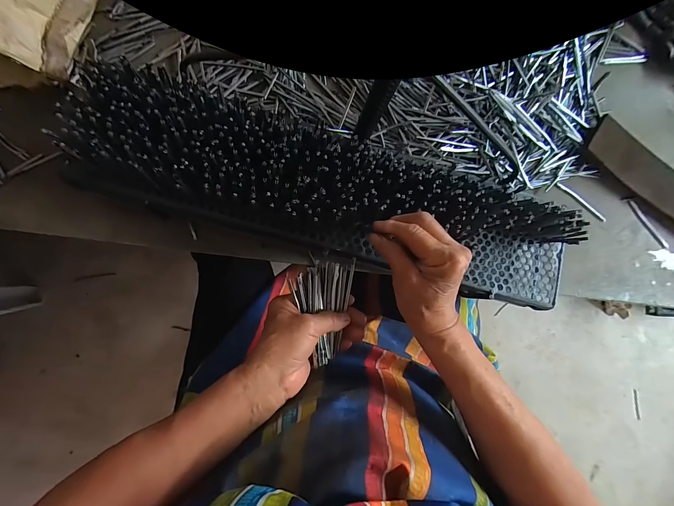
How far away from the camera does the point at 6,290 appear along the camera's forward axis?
76.1 cm

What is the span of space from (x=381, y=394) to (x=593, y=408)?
1.182 meters

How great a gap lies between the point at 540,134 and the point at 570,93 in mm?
99

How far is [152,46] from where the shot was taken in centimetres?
44.6

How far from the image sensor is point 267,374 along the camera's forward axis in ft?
0.914

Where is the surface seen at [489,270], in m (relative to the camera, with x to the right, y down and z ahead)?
(0.198, 0.023, 0.409)

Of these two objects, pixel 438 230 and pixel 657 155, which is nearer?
pixel 438 230

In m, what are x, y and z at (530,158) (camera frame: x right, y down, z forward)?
(0.310, -0.151, 0.502)

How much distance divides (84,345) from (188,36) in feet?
2.796

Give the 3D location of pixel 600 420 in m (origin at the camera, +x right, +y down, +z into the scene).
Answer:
(0.890, 0.567, 1.060)

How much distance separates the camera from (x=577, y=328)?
3.541ft

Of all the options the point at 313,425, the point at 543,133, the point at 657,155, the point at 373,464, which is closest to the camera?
the point at 373,464

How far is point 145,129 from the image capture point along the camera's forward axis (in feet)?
1.041

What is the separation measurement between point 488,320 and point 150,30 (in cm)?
110.1

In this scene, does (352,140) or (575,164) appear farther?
(575,164)

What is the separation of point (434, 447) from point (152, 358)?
0.846 meters

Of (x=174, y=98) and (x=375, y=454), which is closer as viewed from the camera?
(x=375, y=454)

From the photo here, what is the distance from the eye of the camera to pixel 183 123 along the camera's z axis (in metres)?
0.324

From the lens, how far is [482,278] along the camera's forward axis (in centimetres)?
40.4

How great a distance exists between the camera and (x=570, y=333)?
1.078 metres

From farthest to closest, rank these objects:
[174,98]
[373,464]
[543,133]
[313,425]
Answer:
[543,133], [174,98], [313,425], [373,464]

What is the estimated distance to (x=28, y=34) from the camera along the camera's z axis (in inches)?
14.73

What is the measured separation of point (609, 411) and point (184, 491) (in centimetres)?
137.6
